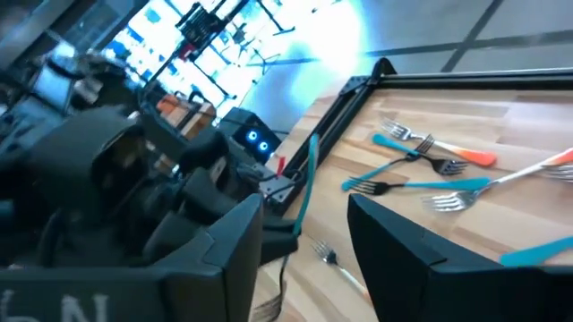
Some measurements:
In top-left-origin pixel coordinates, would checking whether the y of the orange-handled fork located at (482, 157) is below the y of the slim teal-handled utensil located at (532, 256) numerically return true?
yes
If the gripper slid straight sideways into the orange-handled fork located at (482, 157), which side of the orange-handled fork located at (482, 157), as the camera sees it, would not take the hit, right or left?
right
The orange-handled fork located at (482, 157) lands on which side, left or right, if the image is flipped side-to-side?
left
